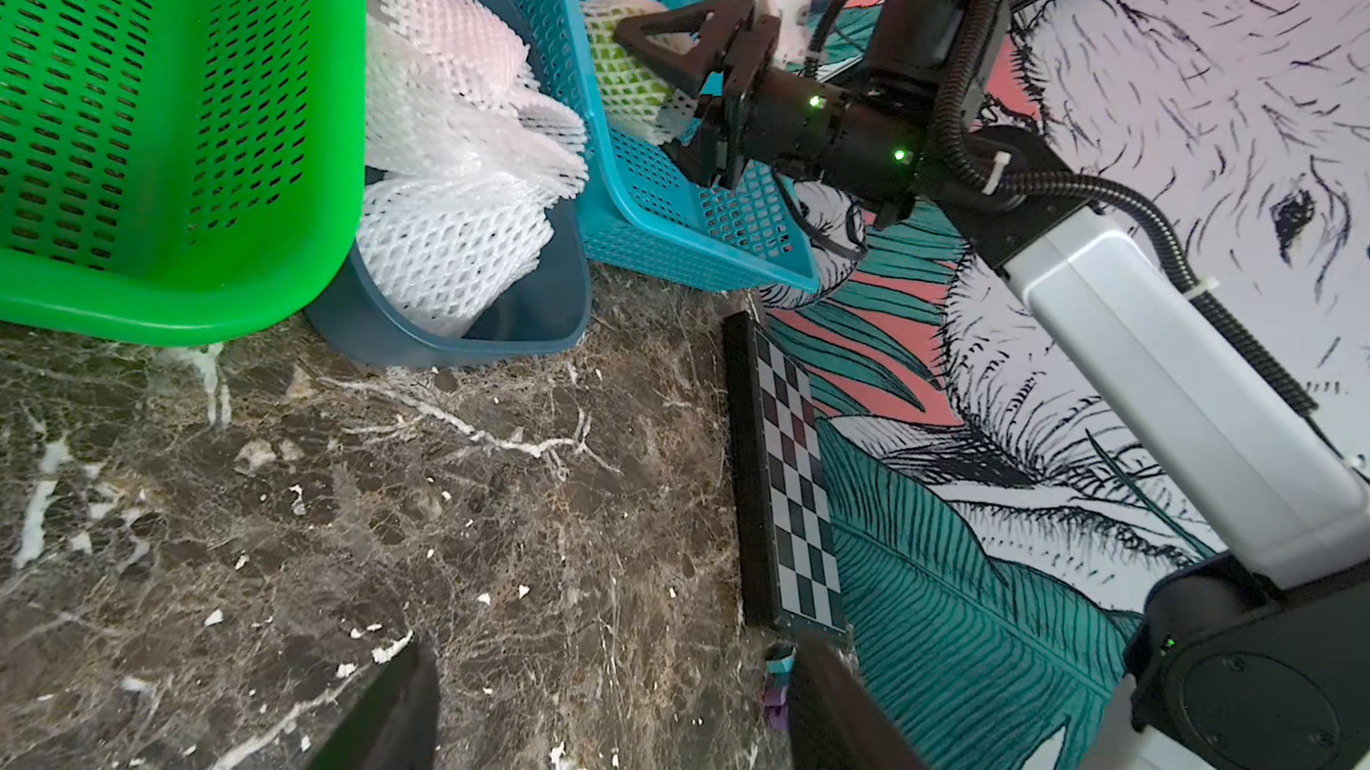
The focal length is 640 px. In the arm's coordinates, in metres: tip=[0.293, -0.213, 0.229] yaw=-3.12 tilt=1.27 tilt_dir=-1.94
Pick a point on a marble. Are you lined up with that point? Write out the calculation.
Marble: at (75, 566)
Spot straight below the gripper: (90, 735)
Offset right in the image: about -0.023 m
Offset up in the image: about 0.045 m
Image right, in the arm's axes = (cos(yaw), sin(yaw)) = (cos(-3.12), sin(-3.12)) = (-1.000, -0.022)
Image up, in the arm's axes = (-sin(yaw), cos(yaw)) = (0.022, -1.000)
Move = offset right * image right + offset up * image up = -0.023 * (-1.000, -0.022) + 0.045 * (0.022, -1.000) = (0.024, -0.044) m
Goal = tip + move = (0.293, -0.213) + (0.024, -0.044) = (0.317, -0.257) m
Length of the move = sqrt(0.024^2 + (-0.044)^2) = 0.050 m
Lined up (within 0.02 m)? 0.050 >= 0.02, so no
